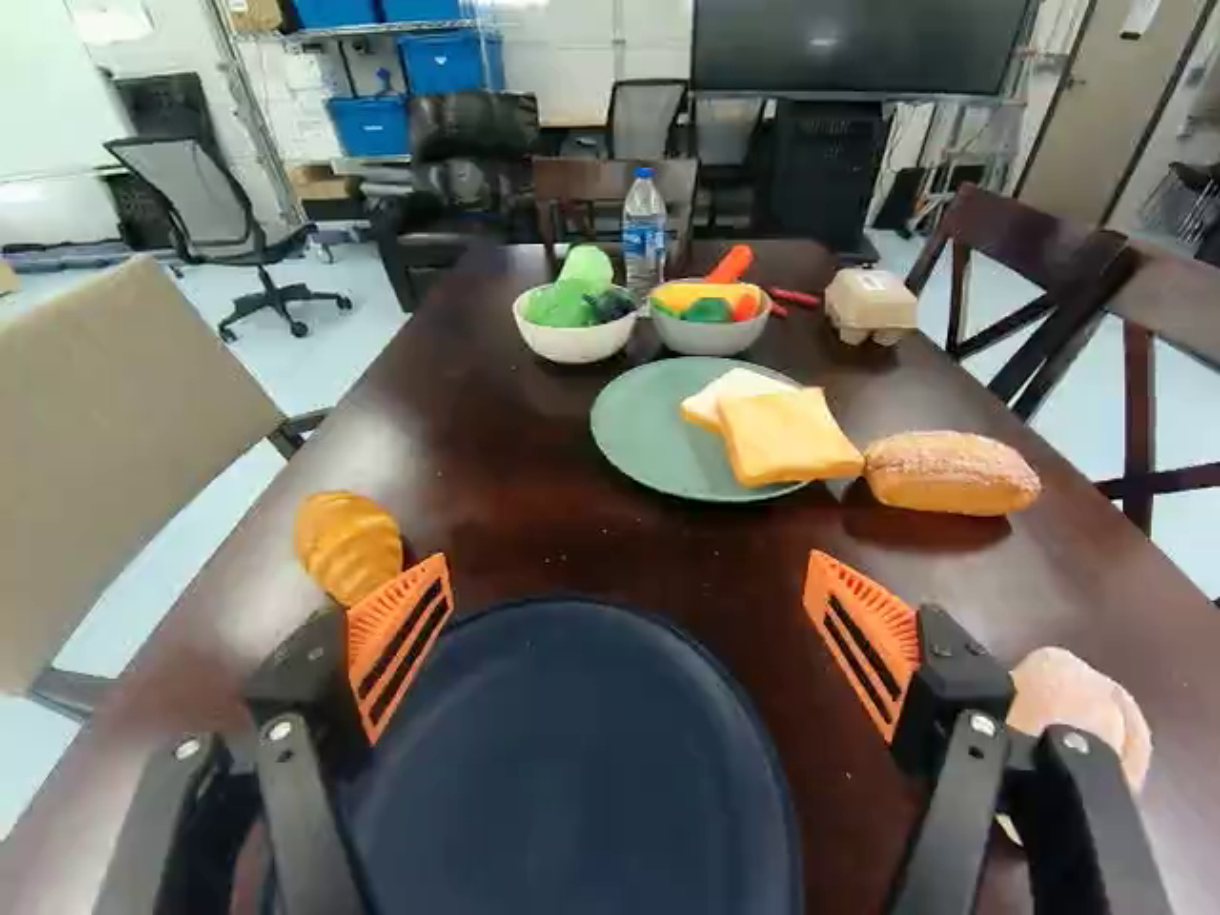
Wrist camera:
Holding the camera still, in which sideways direction must the bread roll be moved to be centred in the image?
a. right
b. left
Answer:
b
In the camera's frame, what displacement brings the round green plate @ <641, 433> to where the bread roll @ <925, 471> is? Give left/right, up/down and forward/back.
a. 23.0 cm right, 4.1 cm up, 10.6 cm back
b. 23.0 cm right, 4.1 cm down, 10.6 cm back
c. 23.0 cm left, 4.1 cm up, 10.6 cm back
d. 23.0 cm left, 4.1 cm down, 10.6 cm back
Answer:
b
is the dark blue plate @ <574, 763> farther from the camera than the bread roll or closer? select one please
a. closer
b. farther
Answer:
a
In comparison with the bread roll, is the dark blue plate @ <574, 763> positioned left or right in the photo?
a. left
b. right
Answer:
a
In screen terms, is the dark blue plate @ <574, 763> up or down from the bread roll?
a. up
b. down
Answer:
b
Would the bread roll turn out narrow enough for fingers spreading to 4 cm?
a. No
b. Yes
Answer:
a
